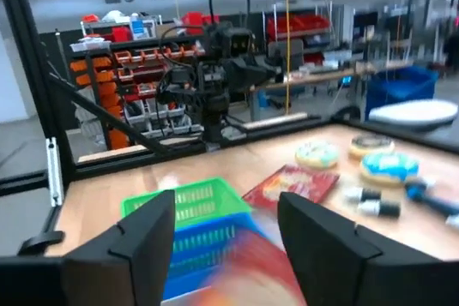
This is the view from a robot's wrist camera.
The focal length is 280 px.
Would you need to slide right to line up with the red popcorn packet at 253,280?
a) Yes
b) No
a)
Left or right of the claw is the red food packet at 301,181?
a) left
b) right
b)
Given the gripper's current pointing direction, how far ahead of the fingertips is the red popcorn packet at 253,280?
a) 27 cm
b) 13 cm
b)
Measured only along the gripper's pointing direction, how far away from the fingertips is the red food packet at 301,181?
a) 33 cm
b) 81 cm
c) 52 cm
a)
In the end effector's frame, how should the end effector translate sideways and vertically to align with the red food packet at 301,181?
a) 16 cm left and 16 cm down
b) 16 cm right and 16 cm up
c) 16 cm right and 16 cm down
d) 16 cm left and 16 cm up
c)
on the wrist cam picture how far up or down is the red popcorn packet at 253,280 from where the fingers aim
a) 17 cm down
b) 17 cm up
a)
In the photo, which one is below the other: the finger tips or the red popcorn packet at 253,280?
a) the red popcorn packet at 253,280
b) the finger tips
a)
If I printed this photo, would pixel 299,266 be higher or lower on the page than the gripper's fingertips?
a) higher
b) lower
b)
